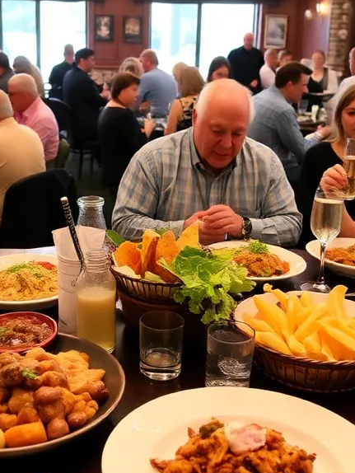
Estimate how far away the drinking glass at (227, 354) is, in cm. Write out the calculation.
Opposite edges: (230, 320), (230, 386)
Real size ≈ 13.7 cm
Apparent size = 386 − 320 = 66 px
Focal length ≈ 600 px
Depth = focal length × real size / apparent size = 600 × 13.7 / 66 = 124.5 cm
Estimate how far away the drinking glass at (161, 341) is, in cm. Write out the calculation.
Opposite edges: (162, 310), (158, 380)
Real size ≈ 15.4 cm
Apparent size = √((162 − 158)² + (380 − 310)²) = 70 px
Depth = focal length × real size / apparent size = 600 × 15.4 / 70 = 132.0 cm
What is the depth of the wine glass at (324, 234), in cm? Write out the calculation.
Opposite edges: (330, 196), (315, 288)
Real size ≈ 26.7 cm
Apparent size = √((330 − 315)² + (288 − 196)²) = 93 px
Depth = focal length × real size / apparent size = 600 × 26.7 / 93 = 172.3 cm
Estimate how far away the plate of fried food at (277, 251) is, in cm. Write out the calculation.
Opposite edges: (207, 246), (304, 271)
Real size ≈ 30.7 cm
Apparent size = √((304 − 207)² + (271 − 246)²) = 100 px
Depth = focal length × real size / apparent size = 600 × 30.7 / 100 = 184.2 cm
